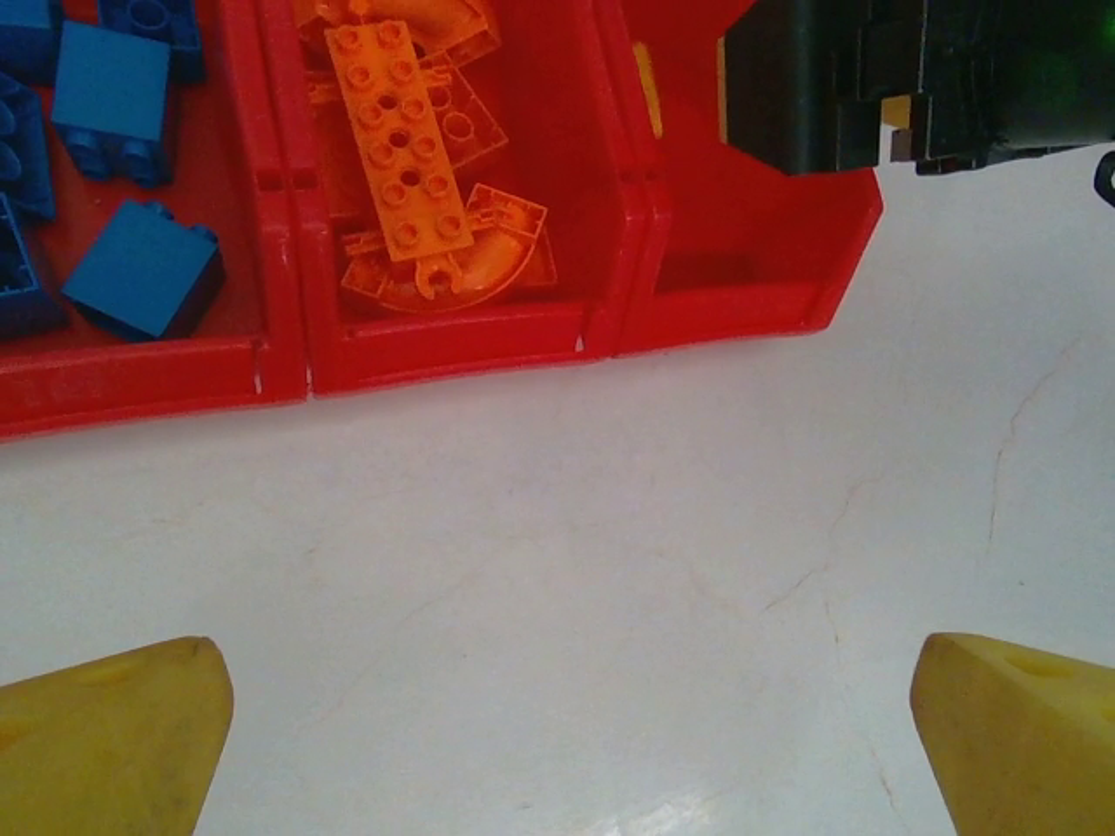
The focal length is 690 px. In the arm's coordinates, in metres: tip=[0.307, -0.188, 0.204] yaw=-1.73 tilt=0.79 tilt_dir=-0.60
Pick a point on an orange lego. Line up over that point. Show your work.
Orange lego: pixel (405, 157)
Spot straight below the gripper: (377, 619)
Offset right in the picture: about -0.006 m (as if seen from straight overhead; perspective puts the point's pixel right of the landing spot)
Offset up in the picture: about 0.166 m
Picture right, in the arm's axes = (cos(yaw), sin(yaw)) = (cos(-1.73), sin(-1.73)) = (-0.159, -0.987)
Picture up, in the arm's axes = (-sin(yaw), cos(yaw)) = (0.987, -0.159)
Move = offset right * picture right + offset up * picture up = -0.006 * (-0.159, -0.987) + 0.166 * (0.987, -0.159) = (0.165, -0.020) m
New position = tip + move = (0.307, -0.188) + (0.165, -0.020) = (0.472, -0.208) m
Length of the move = sqrt(0.165^2 + (-0.020)^2) = 0.166 m
Already lined up (within 0.02 m)? 0.166 >= 0.02, so no
